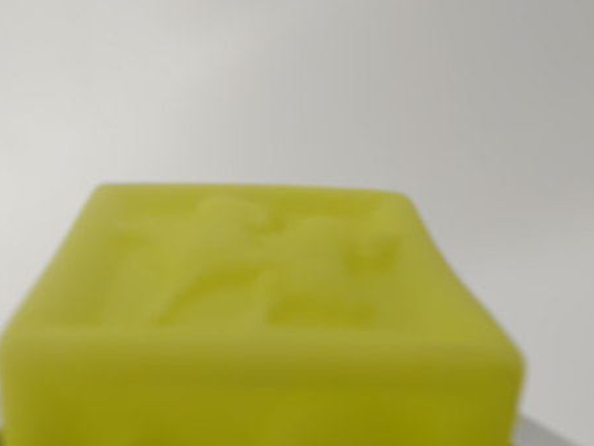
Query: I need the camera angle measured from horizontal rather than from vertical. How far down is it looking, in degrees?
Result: 70°
